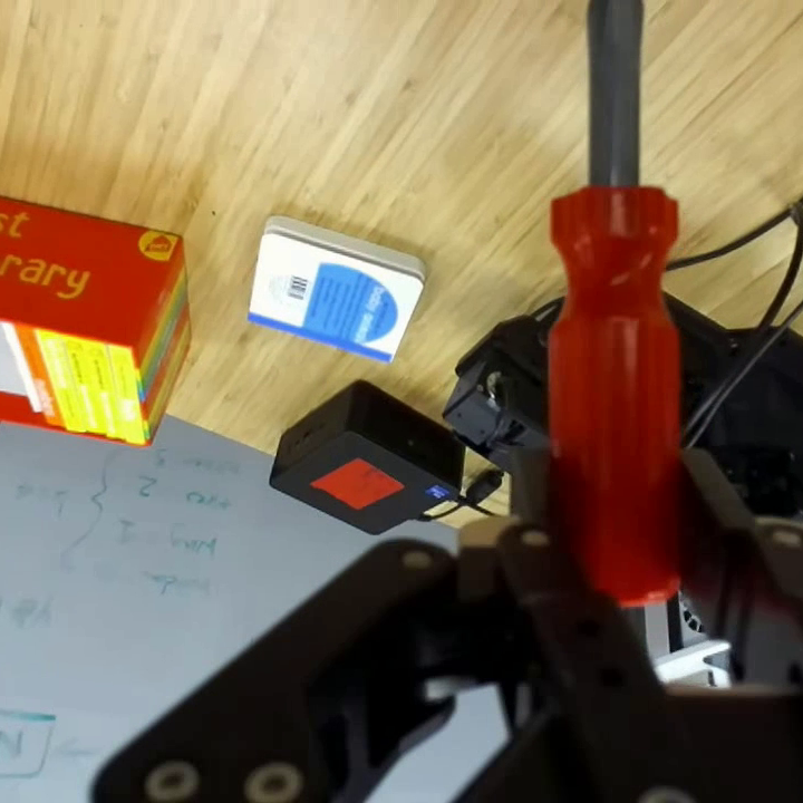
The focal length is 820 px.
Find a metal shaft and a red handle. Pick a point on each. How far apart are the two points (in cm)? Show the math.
Metal shaft: pixel (610, 126), depth ≈ 15.9 cm
Red handle: pixel (616, 422), depth ≈ 15.0 cm
Difference across the image ≈ 5.7 cm
Depth difference = 15.9 - 15.0 = 0.9 cm
Total distance = √(difference across the image² + depth difference²) = √(5.7² + 0.9²) = 5.8 cm
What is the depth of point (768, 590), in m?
0.12
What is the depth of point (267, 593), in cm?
117.6
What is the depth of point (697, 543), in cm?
15.4
